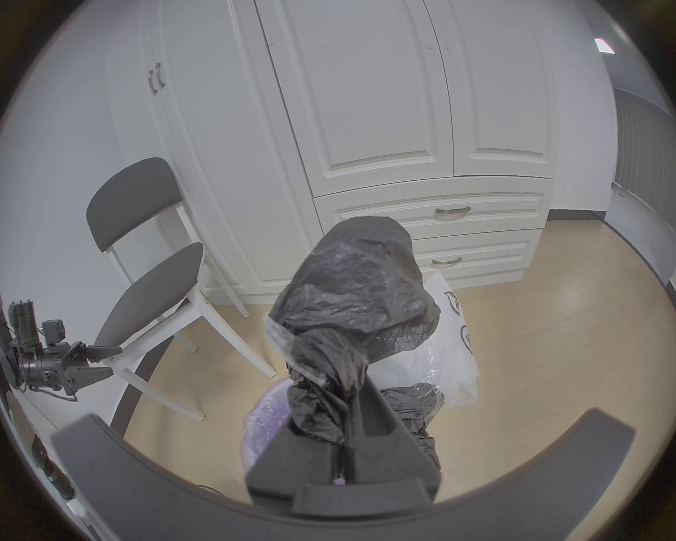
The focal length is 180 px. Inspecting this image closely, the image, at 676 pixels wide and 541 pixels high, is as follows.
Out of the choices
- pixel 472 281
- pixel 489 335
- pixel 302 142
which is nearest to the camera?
pixel 302 142

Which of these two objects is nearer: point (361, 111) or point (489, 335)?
point (361, 111)

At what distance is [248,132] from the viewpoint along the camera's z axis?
0.393 m

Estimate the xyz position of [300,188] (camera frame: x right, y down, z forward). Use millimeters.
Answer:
(-106, -235, 489)

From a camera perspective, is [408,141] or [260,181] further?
[260,181]

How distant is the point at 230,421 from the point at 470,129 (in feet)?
3.639

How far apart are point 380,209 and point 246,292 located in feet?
2.294

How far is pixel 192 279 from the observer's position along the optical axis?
321 millimetres

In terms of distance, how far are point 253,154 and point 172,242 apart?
2.011ft

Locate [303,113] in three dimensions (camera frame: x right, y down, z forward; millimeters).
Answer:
(-86, -388, 361)

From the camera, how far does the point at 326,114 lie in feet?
1.181

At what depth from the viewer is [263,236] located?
23.91 inches

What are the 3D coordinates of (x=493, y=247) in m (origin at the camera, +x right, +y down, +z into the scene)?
(0.543, -0.081, 0.516)

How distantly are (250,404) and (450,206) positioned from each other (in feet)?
2.893

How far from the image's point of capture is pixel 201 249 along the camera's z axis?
1.679 feet

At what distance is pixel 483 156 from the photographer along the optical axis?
0.357 meters

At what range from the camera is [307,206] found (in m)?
0.523

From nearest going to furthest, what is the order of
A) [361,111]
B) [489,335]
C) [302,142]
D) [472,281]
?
[361,111] < [302,142] < [489,335] < [472,281]

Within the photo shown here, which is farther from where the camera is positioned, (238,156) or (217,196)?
(217,196)

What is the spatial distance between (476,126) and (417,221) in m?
0.313

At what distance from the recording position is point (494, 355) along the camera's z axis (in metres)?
0.426

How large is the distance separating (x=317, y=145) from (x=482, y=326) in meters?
0.759

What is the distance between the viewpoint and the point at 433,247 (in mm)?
551
